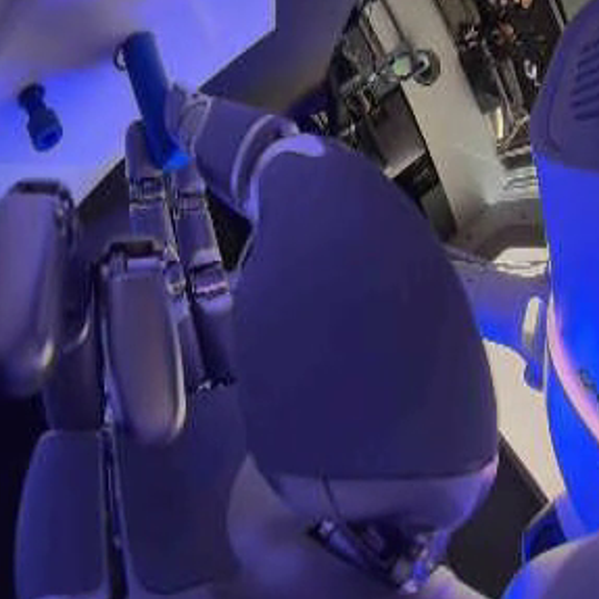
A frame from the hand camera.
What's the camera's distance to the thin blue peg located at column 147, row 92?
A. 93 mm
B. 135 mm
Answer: A. 93 mm
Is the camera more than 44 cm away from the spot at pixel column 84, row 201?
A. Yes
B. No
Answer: B. No
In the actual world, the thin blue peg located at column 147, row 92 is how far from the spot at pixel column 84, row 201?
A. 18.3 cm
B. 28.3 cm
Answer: A. 18.3 cm
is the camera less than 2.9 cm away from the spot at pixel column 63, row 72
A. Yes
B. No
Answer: B. No
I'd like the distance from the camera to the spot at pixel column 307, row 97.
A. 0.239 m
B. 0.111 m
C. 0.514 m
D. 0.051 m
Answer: C. 0.514 m
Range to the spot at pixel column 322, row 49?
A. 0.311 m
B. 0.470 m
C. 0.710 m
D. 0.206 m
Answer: A. 0.311 m
